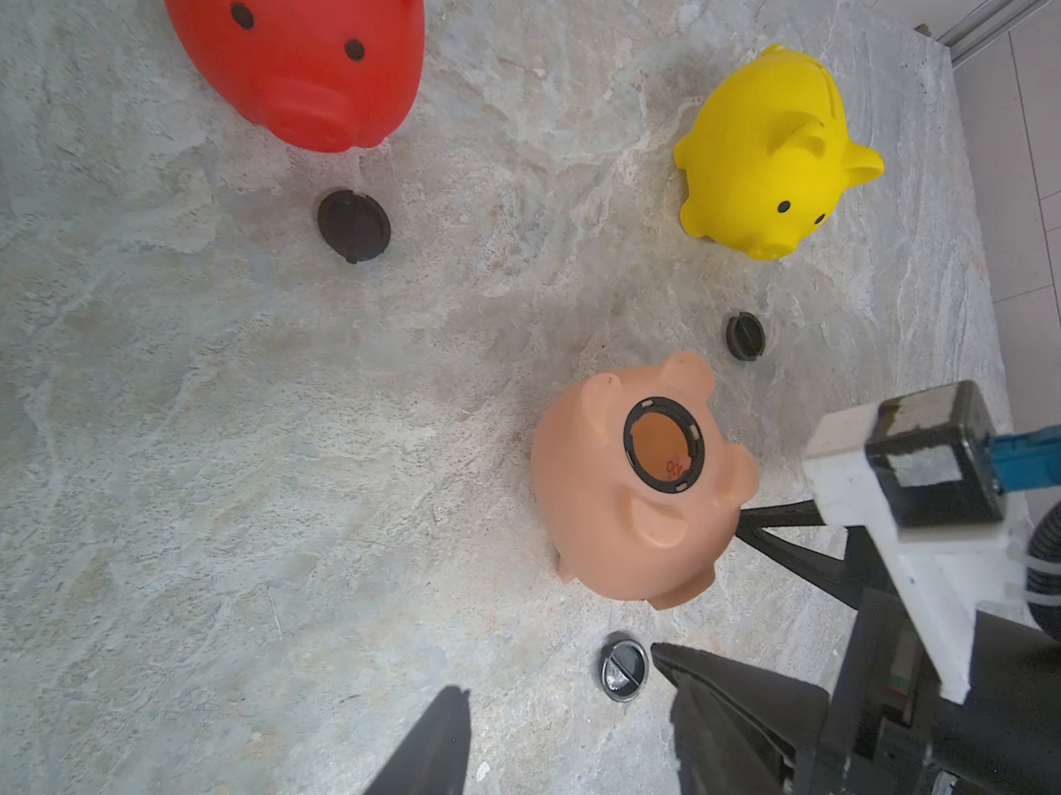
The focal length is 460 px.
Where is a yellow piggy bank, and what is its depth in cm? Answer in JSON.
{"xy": [769, 157], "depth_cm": 28.4}
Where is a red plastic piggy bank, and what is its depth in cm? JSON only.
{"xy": [316, 64], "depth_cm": 18.5}
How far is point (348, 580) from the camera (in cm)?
23.2
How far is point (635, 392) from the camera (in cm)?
22.8
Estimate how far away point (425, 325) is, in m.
0.261
